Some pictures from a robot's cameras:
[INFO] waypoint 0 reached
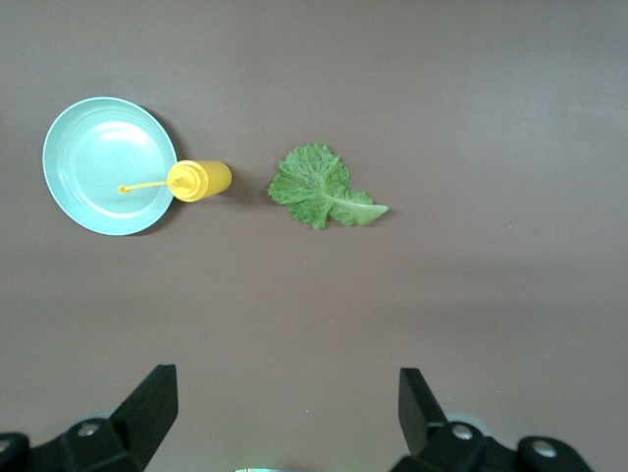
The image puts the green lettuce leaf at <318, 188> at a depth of 55.9 centimetres.
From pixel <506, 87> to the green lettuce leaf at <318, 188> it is 30.8 centimetres.
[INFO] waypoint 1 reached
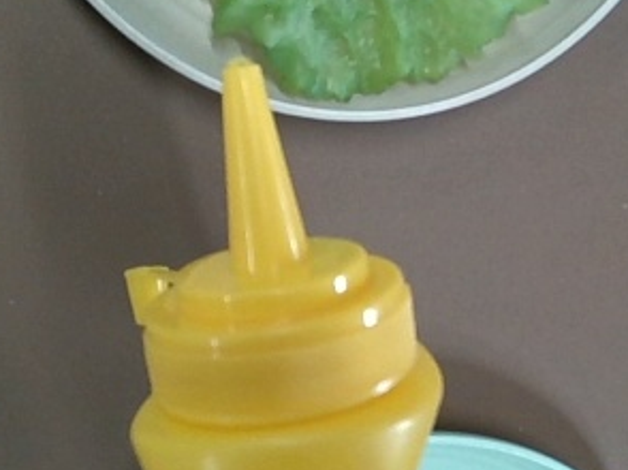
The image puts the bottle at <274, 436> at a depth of 10.0 centimetres.
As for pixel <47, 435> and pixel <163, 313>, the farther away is pixel <47, 435>.
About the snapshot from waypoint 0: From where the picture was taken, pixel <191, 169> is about 43.1 centimetres away.
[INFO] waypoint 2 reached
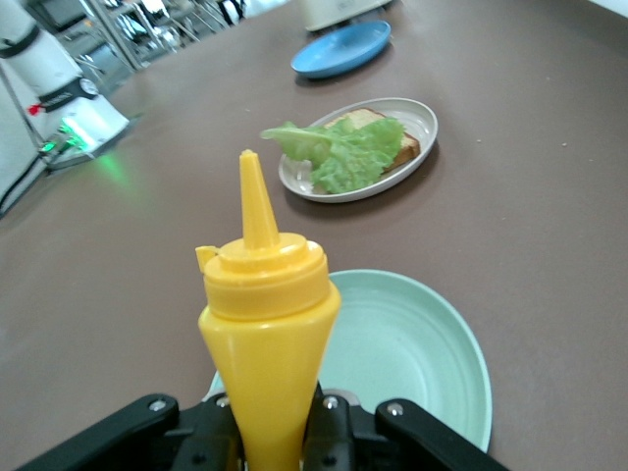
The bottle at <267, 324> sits 9.5 centimetres from the camera.
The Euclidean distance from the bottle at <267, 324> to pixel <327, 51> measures 79.1 centimetres.
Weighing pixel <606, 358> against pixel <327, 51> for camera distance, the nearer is pixel <606, 358>.
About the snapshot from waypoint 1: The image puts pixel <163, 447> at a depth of 10.4 centimetres.
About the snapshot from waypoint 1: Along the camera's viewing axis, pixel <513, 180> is 27.9 centimetres out.
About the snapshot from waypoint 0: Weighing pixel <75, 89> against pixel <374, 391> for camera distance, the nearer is pixel <75, 89>.
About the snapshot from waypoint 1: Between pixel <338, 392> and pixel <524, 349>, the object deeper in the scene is pixel <524, 349>.
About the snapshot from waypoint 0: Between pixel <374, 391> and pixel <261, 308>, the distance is 23.9 centimetres.
